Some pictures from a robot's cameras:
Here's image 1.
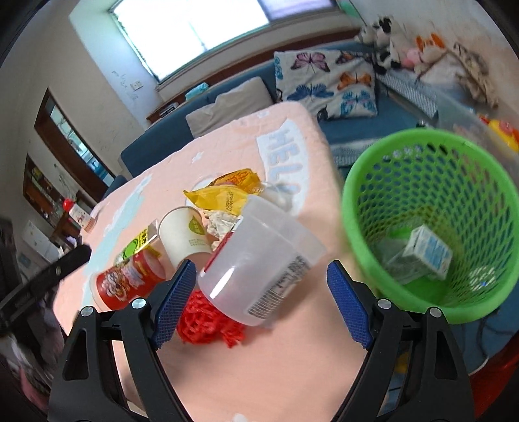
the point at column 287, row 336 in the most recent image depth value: 0.161 meters.
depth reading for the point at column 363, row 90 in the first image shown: 0.839 meters.
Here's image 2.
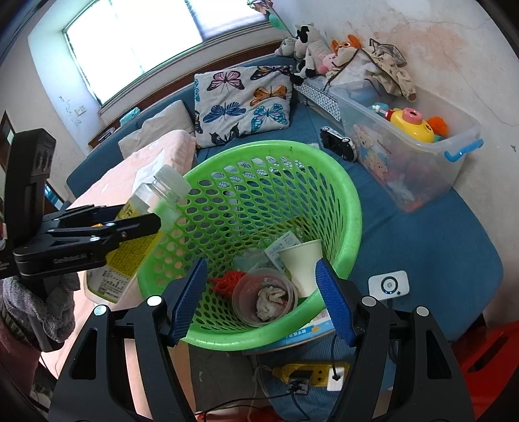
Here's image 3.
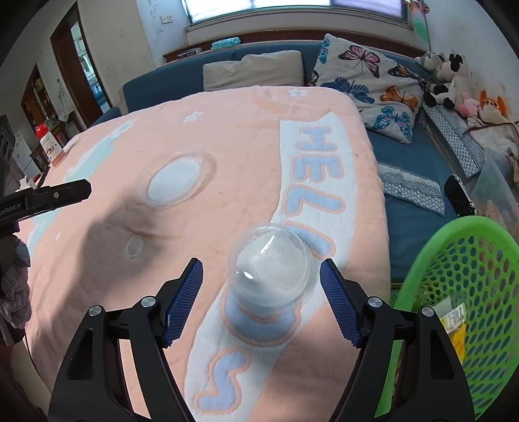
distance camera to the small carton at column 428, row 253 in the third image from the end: 0.264 meters.
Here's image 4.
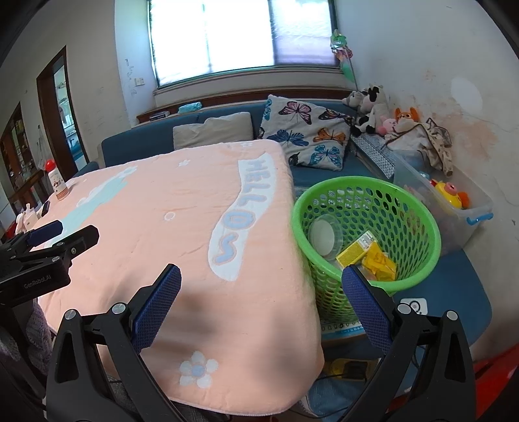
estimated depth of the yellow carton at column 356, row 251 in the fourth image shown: 0.388 meters.
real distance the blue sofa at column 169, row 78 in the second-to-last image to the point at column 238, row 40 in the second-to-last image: 0.546 meters.
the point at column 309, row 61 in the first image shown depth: 0.874 meters.
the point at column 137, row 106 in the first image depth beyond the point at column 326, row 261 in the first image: 1.229 meters.
